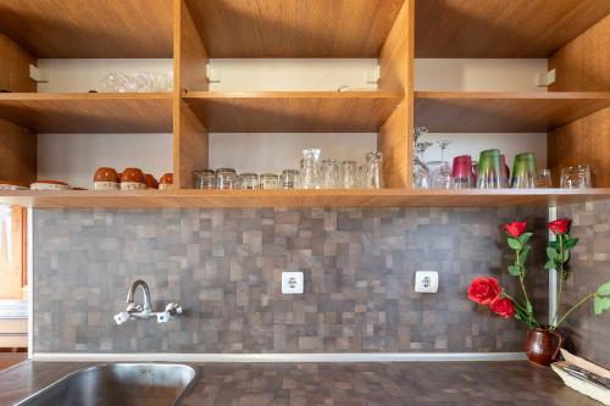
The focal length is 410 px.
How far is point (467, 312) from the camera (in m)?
1.520
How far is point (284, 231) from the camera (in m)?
1.517
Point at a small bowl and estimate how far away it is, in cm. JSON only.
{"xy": [49, 185], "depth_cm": 127.6}
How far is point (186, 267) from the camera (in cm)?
151.5
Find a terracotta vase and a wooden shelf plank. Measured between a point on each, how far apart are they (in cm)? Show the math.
Terracotta vase: at (543, 345), depth ~ 139.8 cm
Wooden shelf plank: at (294, 111), depth ~ 132.9 cm
Offset across the image ~ 115.1 cm
Depth offset = 139.8 - 132.9 = 6.9 cm
Straight-line distance = sqrt(offset across the image**2 + depth offset**2) = sqrt(115.1**2 + 6.9**2) = 115.3 cm
